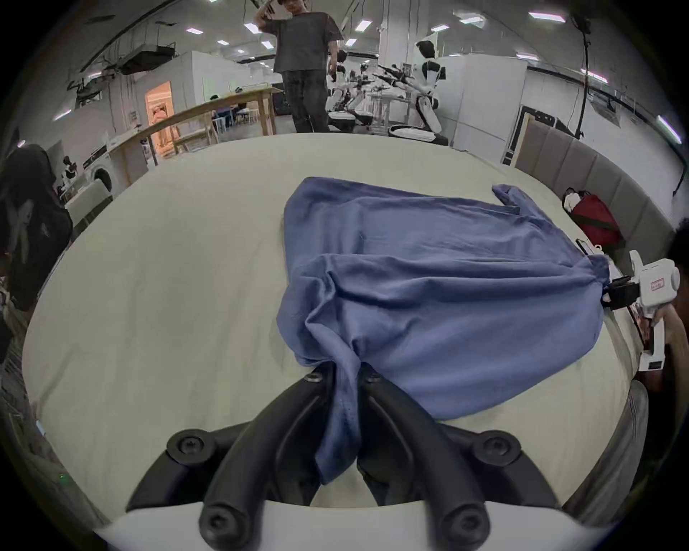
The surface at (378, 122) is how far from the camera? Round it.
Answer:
Roughly 350 centimeters.
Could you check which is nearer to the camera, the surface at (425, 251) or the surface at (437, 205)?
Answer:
The surface at (425, 251) is in front.
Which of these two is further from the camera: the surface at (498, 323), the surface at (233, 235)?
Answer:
That would be the surface at (233, 235).
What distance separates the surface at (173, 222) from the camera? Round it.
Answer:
Estimated at 26 centimeters.
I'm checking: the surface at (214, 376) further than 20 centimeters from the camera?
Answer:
no
